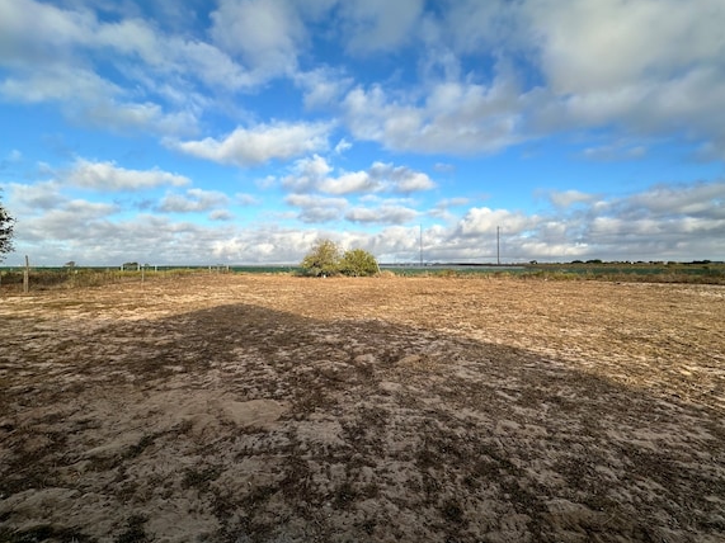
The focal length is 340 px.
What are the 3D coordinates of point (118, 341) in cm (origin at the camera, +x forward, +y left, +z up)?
(808, 564, -164)

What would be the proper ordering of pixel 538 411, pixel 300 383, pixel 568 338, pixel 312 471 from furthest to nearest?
pixel 568 338
pixel 300 383
pixel 538 411
pixel 312 471

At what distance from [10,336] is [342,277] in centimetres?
3944

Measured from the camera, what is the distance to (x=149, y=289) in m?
23.5

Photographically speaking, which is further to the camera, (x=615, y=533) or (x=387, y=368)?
(x=387, y=368)

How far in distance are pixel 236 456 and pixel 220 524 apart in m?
0.94

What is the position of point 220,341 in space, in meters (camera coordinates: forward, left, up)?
(8.32, 3.39, -1.69)

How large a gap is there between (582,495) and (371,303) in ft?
45.5

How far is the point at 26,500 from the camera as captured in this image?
108 inches

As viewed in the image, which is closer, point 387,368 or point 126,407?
point 126,407

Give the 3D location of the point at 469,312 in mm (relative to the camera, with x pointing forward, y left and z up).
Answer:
(13484, -4181, -1623)

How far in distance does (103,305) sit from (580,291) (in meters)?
28.0

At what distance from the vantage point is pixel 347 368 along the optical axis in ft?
20.7

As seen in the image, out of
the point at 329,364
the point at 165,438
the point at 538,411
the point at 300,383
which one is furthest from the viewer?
the point at 329,364

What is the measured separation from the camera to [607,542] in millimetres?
2386

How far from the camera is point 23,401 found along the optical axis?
4.65m

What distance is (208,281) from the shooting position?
37.0 metres

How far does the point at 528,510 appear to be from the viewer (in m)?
2.69

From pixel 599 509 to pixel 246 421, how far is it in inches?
138

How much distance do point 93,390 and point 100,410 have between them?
3.03 feet

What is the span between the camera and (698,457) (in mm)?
3476

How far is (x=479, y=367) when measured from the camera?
252 inches

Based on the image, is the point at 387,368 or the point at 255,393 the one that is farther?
the point at 387,368
